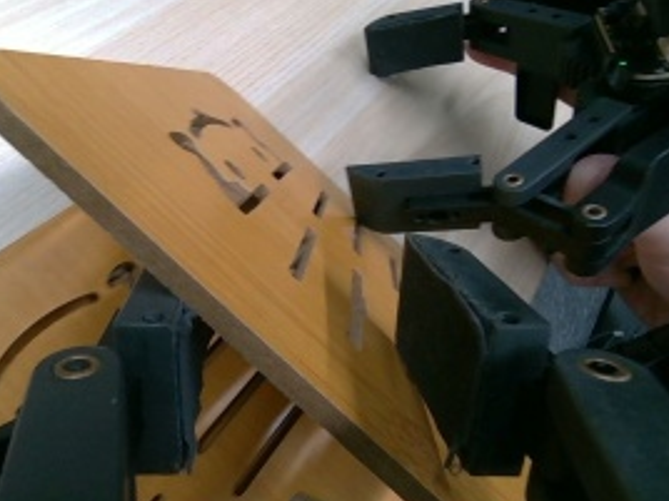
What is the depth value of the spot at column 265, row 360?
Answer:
approx. 7.7 centimeters
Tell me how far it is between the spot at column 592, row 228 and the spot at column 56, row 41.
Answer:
approx. 17.4 centimeters
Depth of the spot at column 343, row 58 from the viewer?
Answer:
approx. 24.6 centimeters
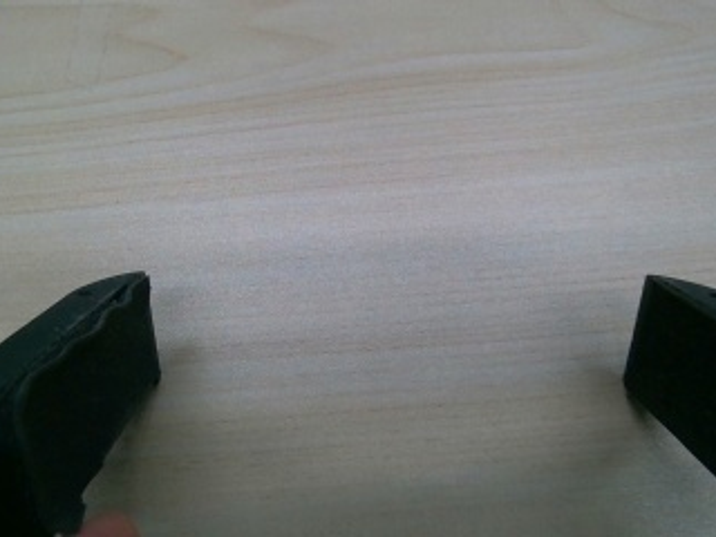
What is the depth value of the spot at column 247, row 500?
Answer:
approx. 9.5 centimeters
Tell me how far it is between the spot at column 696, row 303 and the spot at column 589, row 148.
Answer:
approx. 6.8 centimeters
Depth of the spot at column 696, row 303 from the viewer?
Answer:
approx. 7.5 centimeters
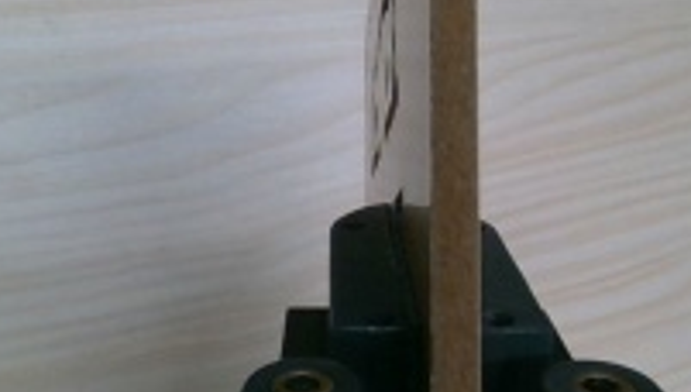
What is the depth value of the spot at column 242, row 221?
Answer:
approx. 24.6 centimeters
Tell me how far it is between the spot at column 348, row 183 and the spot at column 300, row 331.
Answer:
approx. 17.1 centimeters
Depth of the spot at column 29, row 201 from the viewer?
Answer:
approx. 22.4 centimeters
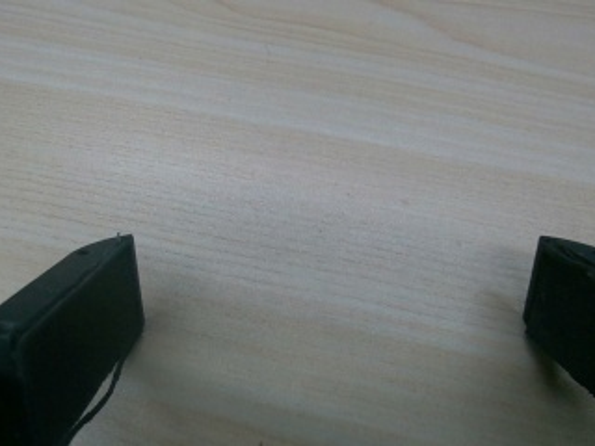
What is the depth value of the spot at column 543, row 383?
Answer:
approx. 9.3 centimeters
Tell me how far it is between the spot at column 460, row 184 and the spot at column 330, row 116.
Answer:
approx. 4.5 centimeters
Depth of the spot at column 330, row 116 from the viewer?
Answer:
approx. 12.8 centimeters
